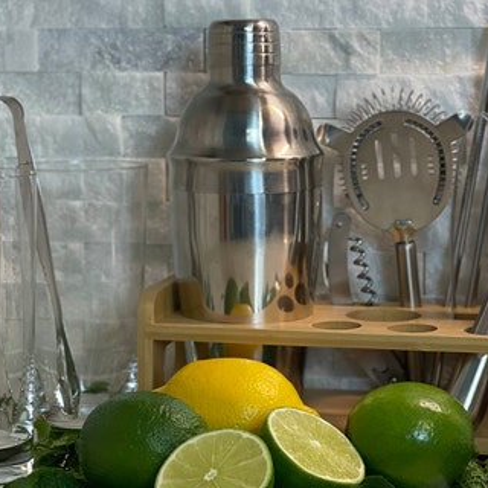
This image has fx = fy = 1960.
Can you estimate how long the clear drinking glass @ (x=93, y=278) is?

Looks like 15.1 cm.

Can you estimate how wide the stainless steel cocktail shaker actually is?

Somewhere near 8.2 cm.

